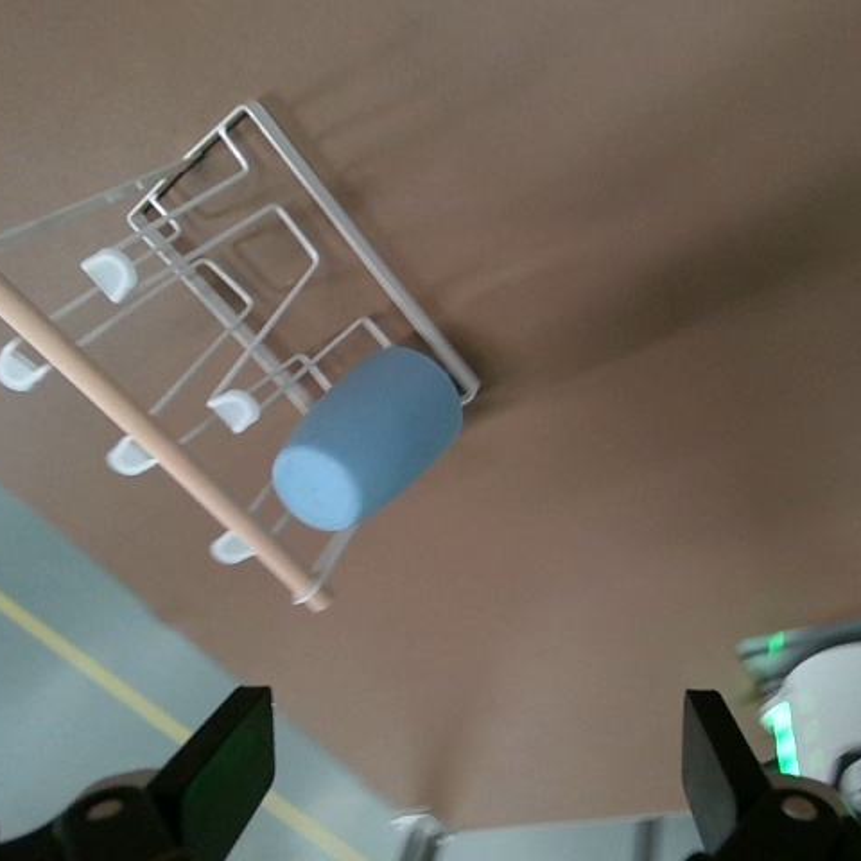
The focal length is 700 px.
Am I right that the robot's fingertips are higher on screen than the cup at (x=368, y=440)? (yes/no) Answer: No.
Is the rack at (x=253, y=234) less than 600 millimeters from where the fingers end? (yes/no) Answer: yes
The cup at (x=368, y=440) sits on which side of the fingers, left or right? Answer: Left.
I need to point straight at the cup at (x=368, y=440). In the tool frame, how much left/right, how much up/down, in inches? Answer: The gripper should go 3.0 inches left and 1.7 inches up.
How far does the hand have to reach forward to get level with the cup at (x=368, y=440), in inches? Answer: About 8.6 inches along the axis.
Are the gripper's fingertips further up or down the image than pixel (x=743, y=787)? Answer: The gripper's fingertips are further up in the image.
